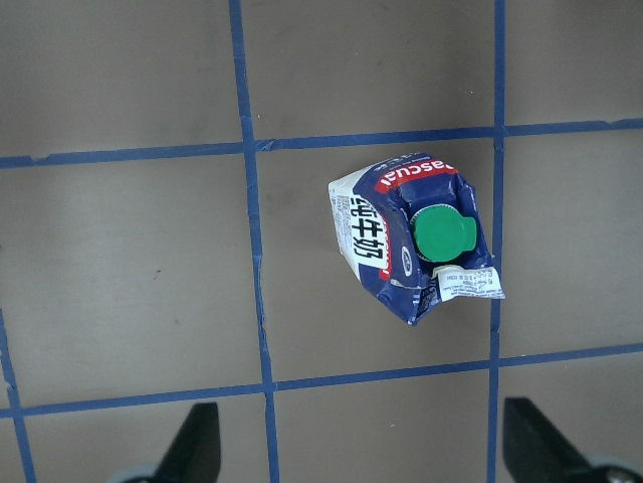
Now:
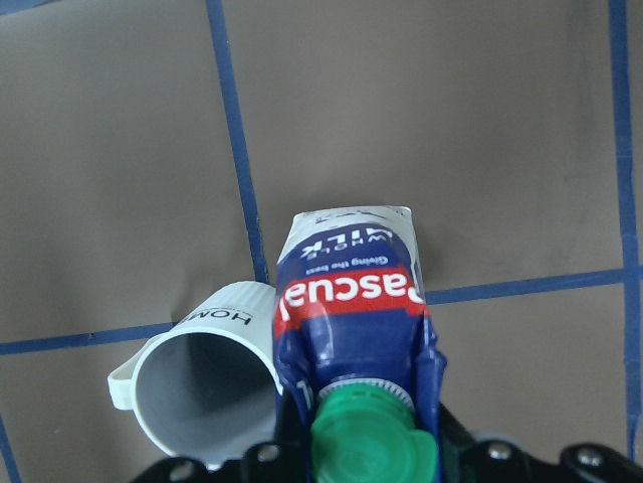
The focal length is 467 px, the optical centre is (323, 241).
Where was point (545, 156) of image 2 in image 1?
[182, 51]
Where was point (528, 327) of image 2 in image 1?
[176, 183]
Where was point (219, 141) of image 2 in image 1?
out of view
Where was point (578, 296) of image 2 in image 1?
[211, 161]
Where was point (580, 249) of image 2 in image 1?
[211, 124]
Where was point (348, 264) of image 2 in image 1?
out of view
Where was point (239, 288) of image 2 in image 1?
out of view
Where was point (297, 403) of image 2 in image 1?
moved
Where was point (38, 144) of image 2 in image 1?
out of view
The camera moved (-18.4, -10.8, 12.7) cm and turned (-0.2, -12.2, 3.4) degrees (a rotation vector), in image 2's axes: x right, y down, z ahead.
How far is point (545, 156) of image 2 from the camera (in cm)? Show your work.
Same point in image 1: (182, 51)
Lens distortion: small
Corrected for the turn = (182, 51) rotated by (0.2, 12.2, -3.4) degrees = (275, 63)
Parallax in x = 275 - 545 = -270 px
Pixels from centre = 275 - 323 = -48 px
Depth = (focal length * move right - pixels from centre * move ahead) / parallax = (467 * (-18.4) - (-48) * 12.7) / (-270) = (-8592.8 - (-609.6)) / (-270) = -7983.2 / (-270) = 29.6 cm
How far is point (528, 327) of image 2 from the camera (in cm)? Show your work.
Same point in image 1: (176, 183)
Lens distortion: small
Corrected for the turn = (176, 183) rotated by (0.2, 12.2, -3.4) degrees = (277, 189)
Parallax in x = 277 - 528 = -251 px
Pixels from centre = 277 - 323 = -46 px
Depth = (focal length * move right - pixels from centre * move ahead) / parallax = (467 * (-18.4) - (-46) * 12.7) / (-251) = (-8592.8 - (-584.2)) / (-251) = -8008.6 / (-251) = 31.9 cm
